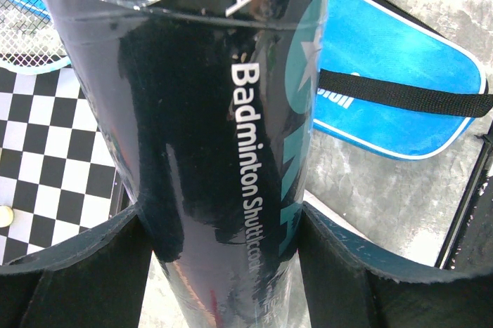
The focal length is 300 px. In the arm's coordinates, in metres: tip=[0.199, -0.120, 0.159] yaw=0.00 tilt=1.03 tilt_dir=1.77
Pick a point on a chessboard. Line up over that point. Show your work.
Chessboard: pixel (20, 112)
Where the gripper would land: (228, 205)
Gap right in the picture ≈ -0.326 m
Gap up in the picture ≈ 0.113 m
Picture right, in the arm's axes = (cos(yaw), sin(yaw)) = (cos(0.00), sin(0.00)) = (1.000, 0.000)
Picture up, in the arm's axes = (-sin(yaw), cos(yaw)) = (0.000, 1.000)
Move = gap right × picture right + gap up × picture up = -0.326 × (1.000, 0.000) + 0.113 × (0.000, 1.000) = (-0.326, 0.113) m
New position = tip + move = (0.199, -0.120) + (-0.326, 0.113) = (-0.127, -0.007) m
Length of the move = √((-0.326)² + 0.113²) = 0.345 m
Lined up to begin with (within 0.02 m)? 0.345 ≥ 0.02, so no
